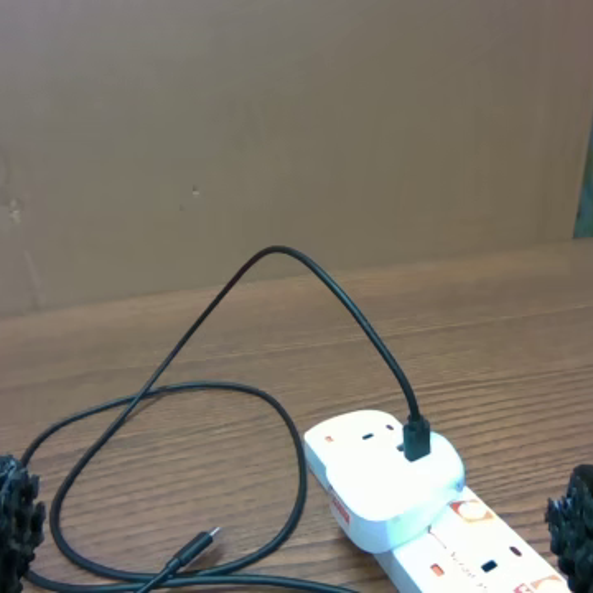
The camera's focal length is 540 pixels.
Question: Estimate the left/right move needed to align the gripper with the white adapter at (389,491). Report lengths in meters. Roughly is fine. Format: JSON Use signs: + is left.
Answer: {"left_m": -0.04}

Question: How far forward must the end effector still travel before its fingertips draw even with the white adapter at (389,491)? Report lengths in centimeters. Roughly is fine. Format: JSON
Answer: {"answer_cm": 12}

